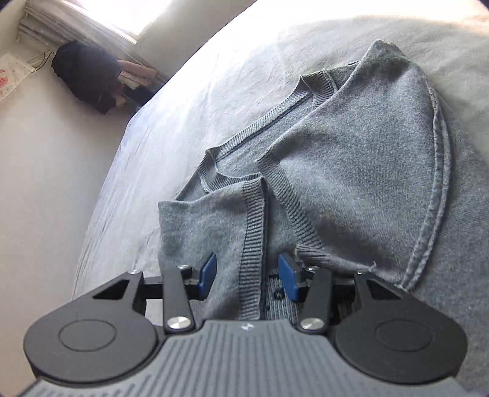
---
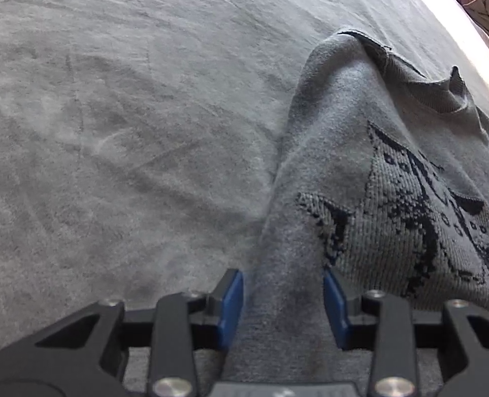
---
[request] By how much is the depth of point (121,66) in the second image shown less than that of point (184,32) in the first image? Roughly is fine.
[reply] 1486 mm
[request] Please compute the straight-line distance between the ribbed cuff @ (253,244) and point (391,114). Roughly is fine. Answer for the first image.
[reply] about 146 mm
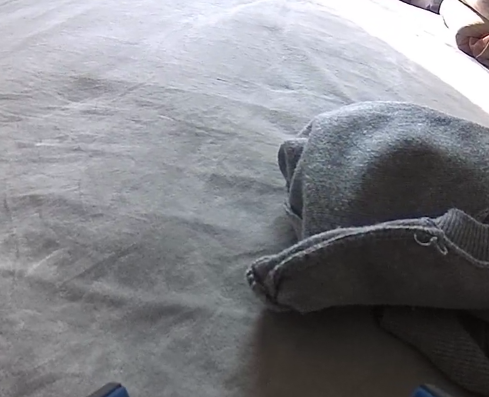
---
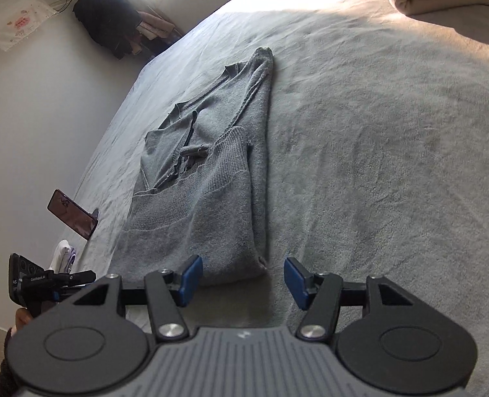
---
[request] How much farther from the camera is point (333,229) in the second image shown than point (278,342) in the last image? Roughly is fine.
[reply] 126 mm
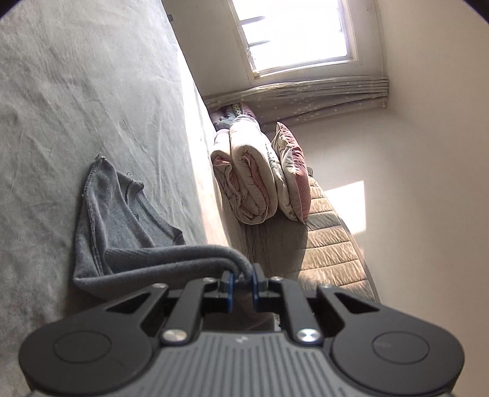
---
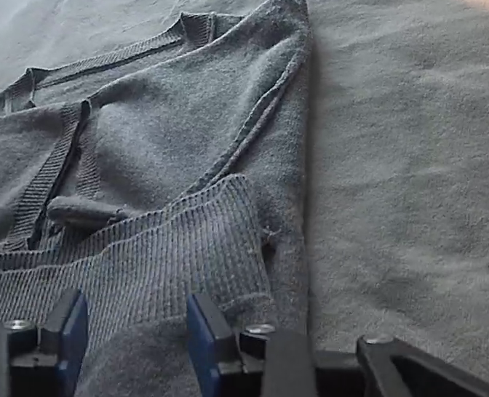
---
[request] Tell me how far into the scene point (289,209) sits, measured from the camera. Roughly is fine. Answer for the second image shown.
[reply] about 179 mm
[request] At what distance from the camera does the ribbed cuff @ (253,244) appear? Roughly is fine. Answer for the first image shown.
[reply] about 176 mm
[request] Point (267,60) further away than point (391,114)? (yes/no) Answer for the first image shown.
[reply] yes
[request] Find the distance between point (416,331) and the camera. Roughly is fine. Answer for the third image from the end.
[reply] about 48 mm
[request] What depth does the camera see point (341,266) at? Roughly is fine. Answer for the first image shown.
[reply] about 116 mm
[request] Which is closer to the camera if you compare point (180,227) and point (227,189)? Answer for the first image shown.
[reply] point (227,189)
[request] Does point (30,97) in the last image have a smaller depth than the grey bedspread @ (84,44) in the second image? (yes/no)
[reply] no
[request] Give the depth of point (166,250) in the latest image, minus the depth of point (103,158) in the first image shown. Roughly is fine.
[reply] -1561 mm
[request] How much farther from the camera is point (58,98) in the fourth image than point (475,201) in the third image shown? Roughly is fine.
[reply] 1269 mm
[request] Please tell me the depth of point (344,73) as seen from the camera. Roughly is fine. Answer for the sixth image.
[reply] about 313 mm
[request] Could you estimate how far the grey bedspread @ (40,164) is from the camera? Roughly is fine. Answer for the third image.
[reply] about 275 mm
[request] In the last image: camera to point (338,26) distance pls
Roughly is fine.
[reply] about 352 mm
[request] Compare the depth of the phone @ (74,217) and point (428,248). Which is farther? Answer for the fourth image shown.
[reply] the phone @ (74,217)
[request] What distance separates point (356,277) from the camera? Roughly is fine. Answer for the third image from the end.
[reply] about 136 mm
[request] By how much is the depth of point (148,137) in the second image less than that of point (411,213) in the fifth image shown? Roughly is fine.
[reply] 1167 mm
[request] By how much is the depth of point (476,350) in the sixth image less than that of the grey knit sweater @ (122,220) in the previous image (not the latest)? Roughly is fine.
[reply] 111 mm
